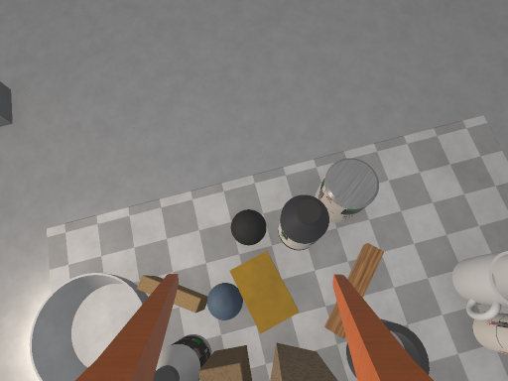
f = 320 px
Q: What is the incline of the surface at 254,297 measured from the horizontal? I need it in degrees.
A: Roughly 0°
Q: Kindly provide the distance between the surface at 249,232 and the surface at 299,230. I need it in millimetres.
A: Roughly 94 mm
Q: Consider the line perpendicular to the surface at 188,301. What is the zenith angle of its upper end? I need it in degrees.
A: Roughly 1°
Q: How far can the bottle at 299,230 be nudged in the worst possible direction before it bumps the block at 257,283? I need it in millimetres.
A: Roughly 33 mm
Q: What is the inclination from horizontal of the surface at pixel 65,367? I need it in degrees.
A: Roughly 78°
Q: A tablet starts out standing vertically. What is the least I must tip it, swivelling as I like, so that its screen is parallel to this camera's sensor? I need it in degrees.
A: Roughly 74°
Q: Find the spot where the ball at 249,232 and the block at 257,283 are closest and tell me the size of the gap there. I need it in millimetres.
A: Roughly 22 mm
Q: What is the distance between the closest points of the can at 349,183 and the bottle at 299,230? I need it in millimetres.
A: Roughly 12 mm
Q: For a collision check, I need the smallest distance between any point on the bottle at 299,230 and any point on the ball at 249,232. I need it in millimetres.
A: Roughly 19 mm
